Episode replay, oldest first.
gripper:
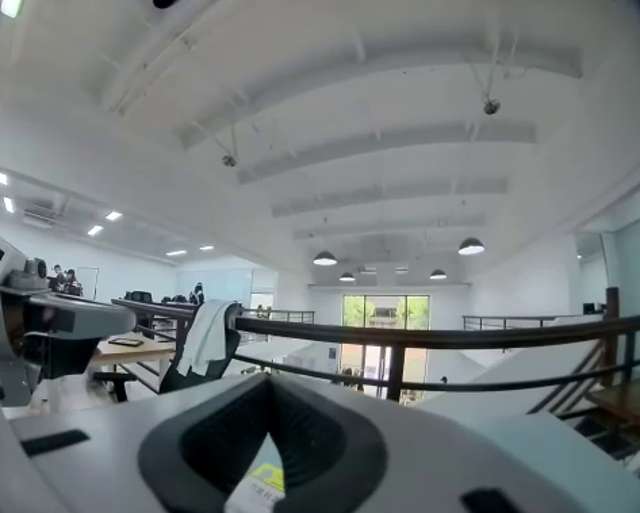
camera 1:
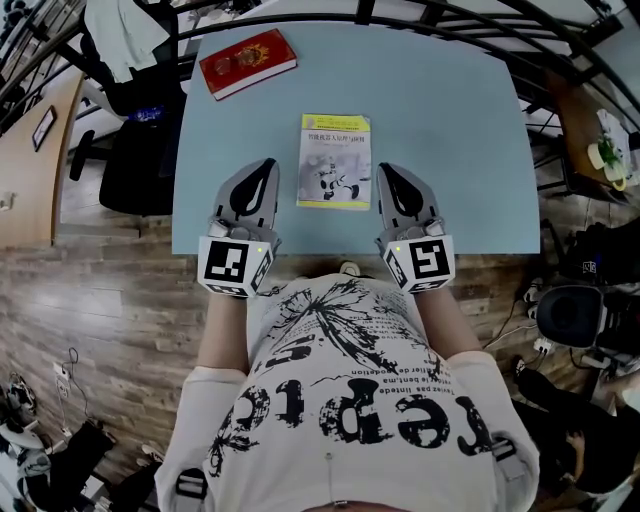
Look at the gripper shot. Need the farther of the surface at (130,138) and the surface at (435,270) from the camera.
The surface at (435,270).
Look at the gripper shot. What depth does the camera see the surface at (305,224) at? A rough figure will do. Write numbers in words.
Five hundred eighty-five centimetres.
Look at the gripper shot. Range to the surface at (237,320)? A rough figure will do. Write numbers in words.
One hundred three centimetres.
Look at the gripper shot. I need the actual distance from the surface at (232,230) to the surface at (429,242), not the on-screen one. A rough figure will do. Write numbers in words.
Five hundred sixty-three centimetres.
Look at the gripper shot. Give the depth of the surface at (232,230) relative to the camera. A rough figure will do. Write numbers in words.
Four hundred three centimetres.
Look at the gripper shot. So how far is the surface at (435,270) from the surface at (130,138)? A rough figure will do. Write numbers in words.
Seven hundred ninety-eight centimetres.
